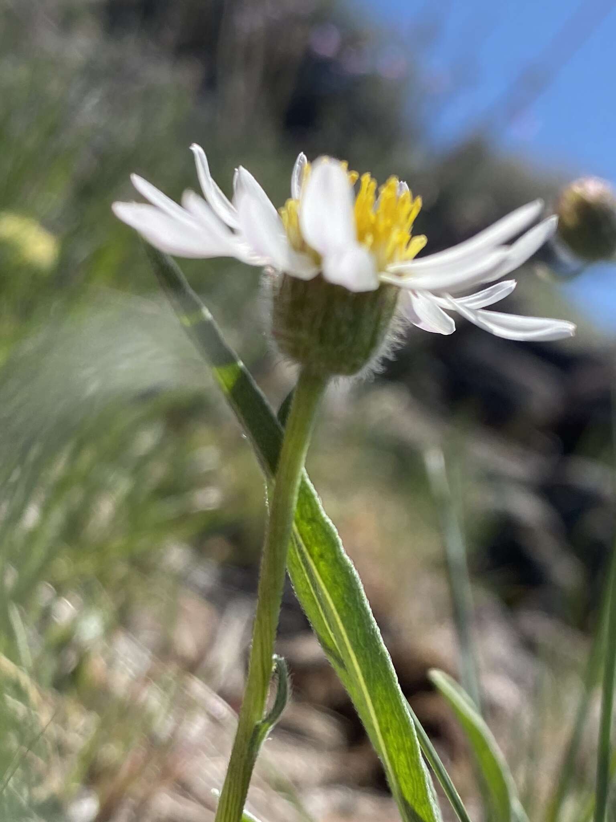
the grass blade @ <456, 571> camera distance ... 13.6 cm
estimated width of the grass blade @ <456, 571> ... 0.2 cm
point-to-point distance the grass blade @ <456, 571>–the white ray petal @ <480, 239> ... 6.5 cm
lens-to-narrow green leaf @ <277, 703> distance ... 7.9 cm
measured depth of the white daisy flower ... 7.6 cm
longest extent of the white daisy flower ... 3.4 cm
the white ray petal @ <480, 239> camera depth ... 7.9 cm
